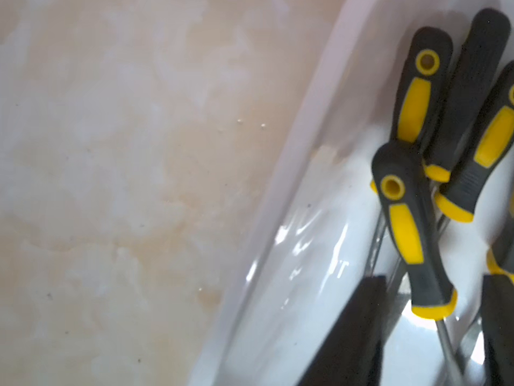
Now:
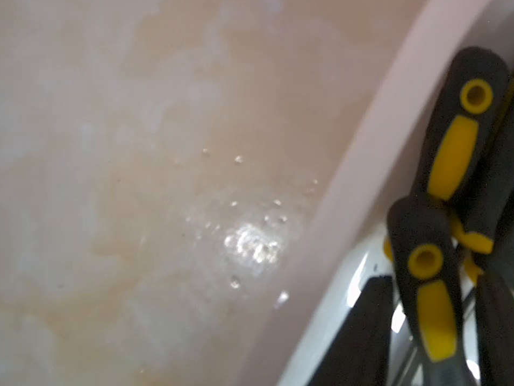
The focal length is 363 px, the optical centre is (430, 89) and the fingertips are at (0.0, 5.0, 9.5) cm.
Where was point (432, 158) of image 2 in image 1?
[399, 111]
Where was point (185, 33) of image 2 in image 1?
[220, 34]
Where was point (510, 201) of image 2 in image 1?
[464, 143]
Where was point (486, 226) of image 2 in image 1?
[443, 161]
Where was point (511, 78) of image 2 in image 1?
[455, 48]
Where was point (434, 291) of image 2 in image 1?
[401, 210]
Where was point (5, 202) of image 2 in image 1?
[103, 165]
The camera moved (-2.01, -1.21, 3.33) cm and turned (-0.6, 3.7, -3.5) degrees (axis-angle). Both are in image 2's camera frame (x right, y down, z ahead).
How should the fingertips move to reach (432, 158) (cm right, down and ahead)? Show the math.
Match in image 1: (399, 111)
Lens distortion: small
With the camera's turn undone = (399, 111) rotated by (0.6, -3.7, 3.5) degrees = (374, 105)
Disparity in x = 374 - 432 = -58 px
Pixels from centre = 374 - 430 = -56 px
Depth = (focal length * move right - pixels from centre * move ahead) / disparity = (363 * (-2.01) - (-56) * 3.33) / (-58) = (-729.63 - (-186.48)) / (-58) = -543.15 / (-58) = 9.4 cm
Right of the camera = (x - centre x) * depth / focal length = (432 - 430) * 9.4 / 363 = 0.1 cm
Down from the camera = (y - centre y) * depth / focal length = (158 - 89) * 9.4 / 363 = 1.8 cm
Offset = (right, down, depth) - fingertips = (0.1, 1.8, 9.4) - (0.0, 5.0, 9.5) = (0.1, -3.2, -0.1) cm
If I closed now, would that point be between the fingertips? no
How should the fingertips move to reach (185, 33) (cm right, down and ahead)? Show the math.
Match in image 1: (220, 34)
Lens distortion: small
With the camera's turn undone = (220, 34) rotated by (0.6, -3.7, 3.5) degrees = (191, 14)
Disparity in y = 14 - 33 = -19 px
Pixels from centre = 14 - 89 = -75 px
Depth = (focal length * move down - pixels from centre * move ahead) / disparity = (363 * (-1.21) - (-75) * 3.33) / (-19) = (-439.23 - (-249.75)) / (-19) = -189.48 / (-19) = 10.0 cm
Right of the camera = (x - centre x) * depth / focal length = (185 - 430) * 10.0 / 363 = -6.7 cm
Down from the camera = (y - centre y) * depth / focal length = (33 - 89) * 10.0 / 363 = -1.5 cm
Offset = (right, down, depth) - fingertips = (-6.7, -1.5, 10.0) - (0.0, 5.0, 9.5) = (-6.7, -6.5, 0.5) cm
If I closed now, would that point be between the fingertips? no
